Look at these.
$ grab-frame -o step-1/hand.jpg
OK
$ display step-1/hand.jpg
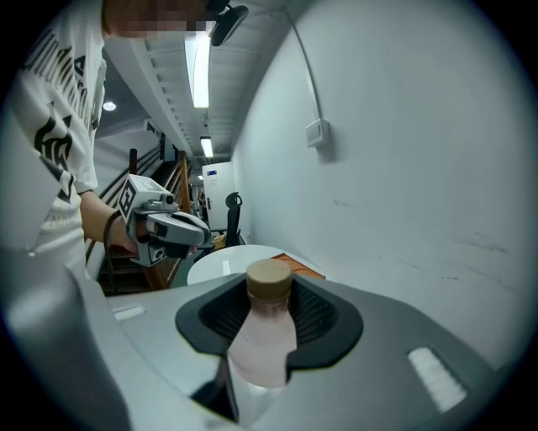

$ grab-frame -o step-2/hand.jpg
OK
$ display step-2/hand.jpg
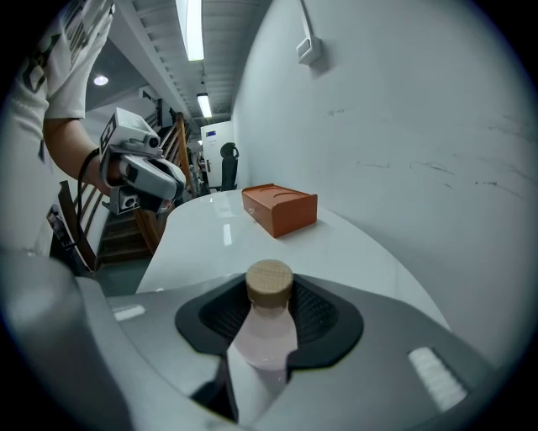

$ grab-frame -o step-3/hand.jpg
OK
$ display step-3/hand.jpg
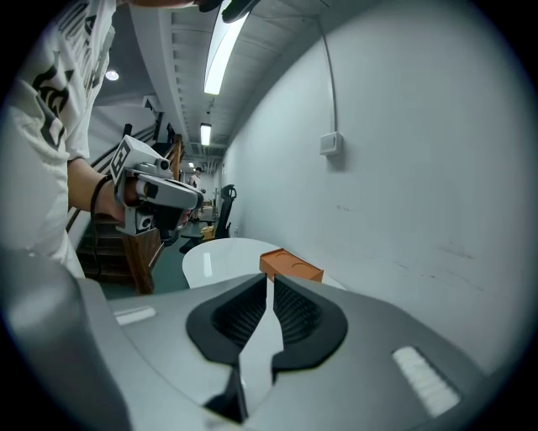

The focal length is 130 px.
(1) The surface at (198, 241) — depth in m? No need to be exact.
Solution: About 1.3 m
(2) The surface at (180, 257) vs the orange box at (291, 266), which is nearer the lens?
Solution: The orange box at (291, 266)
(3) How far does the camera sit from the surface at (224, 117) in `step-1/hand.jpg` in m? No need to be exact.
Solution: About 2.0 m
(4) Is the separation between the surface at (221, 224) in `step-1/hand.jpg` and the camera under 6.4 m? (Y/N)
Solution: Y
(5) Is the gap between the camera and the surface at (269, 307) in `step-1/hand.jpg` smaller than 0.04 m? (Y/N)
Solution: N
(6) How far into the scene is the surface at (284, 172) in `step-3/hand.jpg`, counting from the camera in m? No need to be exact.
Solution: About 0.9 m
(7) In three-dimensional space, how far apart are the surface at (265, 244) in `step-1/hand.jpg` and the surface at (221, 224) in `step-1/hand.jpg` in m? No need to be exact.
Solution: About 2.3 m
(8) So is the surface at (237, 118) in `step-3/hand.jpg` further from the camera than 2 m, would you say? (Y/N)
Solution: Y
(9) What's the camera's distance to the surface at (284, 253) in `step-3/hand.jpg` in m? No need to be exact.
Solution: About 0.6 m
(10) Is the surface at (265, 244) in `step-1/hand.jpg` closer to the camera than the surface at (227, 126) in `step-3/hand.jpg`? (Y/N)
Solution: Y
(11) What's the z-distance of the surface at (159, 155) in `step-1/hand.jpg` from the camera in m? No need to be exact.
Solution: About 4.1 m
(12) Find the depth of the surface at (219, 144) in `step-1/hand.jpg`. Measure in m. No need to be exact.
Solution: About 3.3 m
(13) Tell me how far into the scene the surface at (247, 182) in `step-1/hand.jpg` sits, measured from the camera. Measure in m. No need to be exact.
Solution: About 1.8 m
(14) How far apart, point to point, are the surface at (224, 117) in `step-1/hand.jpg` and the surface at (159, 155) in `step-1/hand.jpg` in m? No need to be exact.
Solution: About 4.3 m
